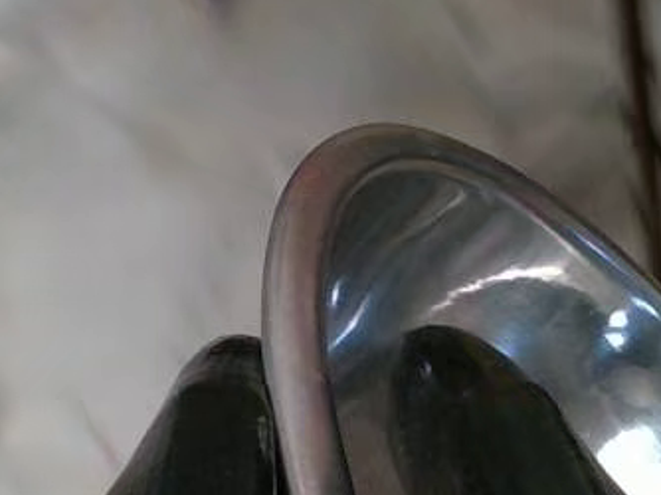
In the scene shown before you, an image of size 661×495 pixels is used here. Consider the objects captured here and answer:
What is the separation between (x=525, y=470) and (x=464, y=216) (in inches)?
3.82

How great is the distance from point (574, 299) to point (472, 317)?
31mm

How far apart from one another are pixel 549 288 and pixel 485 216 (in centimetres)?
2.9

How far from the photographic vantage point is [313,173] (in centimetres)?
11.4

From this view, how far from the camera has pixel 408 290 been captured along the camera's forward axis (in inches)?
5.99

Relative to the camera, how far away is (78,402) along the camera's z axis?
89.3cm

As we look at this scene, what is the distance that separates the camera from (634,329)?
0.191m

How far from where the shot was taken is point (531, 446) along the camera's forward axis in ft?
0.227

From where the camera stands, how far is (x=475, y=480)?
68mm

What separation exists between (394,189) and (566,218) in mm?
64

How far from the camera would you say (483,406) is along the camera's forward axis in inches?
2.92

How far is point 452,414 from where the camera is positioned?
7.6 centimetres

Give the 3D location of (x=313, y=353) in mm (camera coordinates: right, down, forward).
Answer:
(-2, 11, 86)

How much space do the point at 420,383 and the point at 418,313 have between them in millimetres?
72

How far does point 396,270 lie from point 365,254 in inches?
0.48

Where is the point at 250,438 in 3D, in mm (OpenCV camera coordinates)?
(-7, 17, 71)

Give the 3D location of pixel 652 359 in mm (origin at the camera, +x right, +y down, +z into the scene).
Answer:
(75, 26, 191)

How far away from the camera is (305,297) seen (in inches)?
3.64
